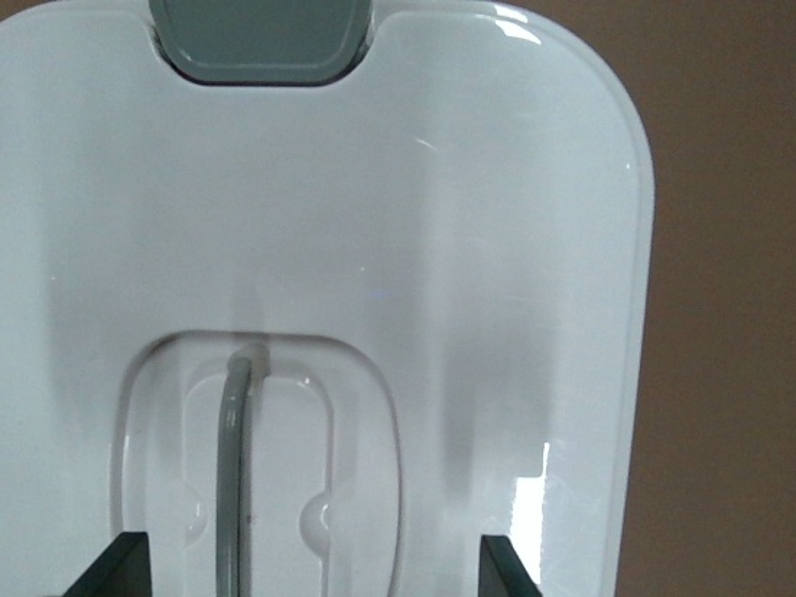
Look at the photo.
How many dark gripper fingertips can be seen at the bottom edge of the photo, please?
Two fingertips
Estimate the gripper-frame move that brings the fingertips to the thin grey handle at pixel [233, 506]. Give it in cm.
2.7 cm to the left, 1.2 cm up and 1.4 cm forward to get there.
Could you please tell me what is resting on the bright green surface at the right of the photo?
Nothing; that surface is brown
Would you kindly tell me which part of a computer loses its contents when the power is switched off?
The RAM
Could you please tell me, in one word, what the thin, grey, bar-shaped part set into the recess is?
Handle
